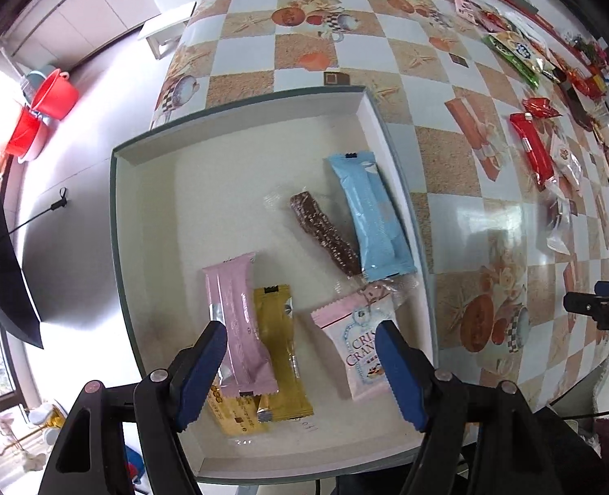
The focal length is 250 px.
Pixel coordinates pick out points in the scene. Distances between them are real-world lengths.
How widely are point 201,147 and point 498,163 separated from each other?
0.908 ft

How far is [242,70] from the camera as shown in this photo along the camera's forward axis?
0.629 feet

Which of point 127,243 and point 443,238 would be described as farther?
point 443,238

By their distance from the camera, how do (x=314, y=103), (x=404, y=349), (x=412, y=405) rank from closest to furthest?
(x=412, y=405)
(x=404, y=349)
(x=314, y=103)

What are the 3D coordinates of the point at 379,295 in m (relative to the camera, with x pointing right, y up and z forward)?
(0.049, -0.031, 0.156)

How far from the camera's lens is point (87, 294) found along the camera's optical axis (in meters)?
0.218

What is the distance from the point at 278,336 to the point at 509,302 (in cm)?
21.2

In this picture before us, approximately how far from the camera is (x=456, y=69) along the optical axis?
0.634 ft

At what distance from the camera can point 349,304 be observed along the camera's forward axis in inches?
6.10

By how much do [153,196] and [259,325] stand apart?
132 mm

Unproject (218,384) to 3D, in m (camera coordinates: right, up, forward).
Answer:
(-0.059, -0.094, 0.148)

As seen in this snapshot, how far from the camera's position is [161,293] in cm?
16.7

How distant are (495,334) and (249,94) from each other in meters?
0.311

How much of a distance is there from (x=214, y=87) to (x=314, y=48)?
4.19 inches

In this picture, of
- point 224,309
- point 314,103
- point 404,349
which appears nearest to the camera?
point 404,349

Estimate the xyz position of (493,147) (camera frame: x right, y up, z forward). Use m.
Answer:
(0.191, 0.104, 0.186)

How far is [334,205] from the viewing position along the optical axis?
17.7 cm

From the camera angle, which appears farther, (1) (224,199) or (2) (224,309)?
(1) (224,199)

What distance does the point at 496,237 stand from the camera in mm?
179

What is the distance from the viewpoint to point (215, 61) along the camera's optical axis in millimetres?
191

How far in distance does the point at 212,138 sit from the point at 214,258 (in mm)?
98

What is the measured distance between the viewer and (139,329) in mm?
144
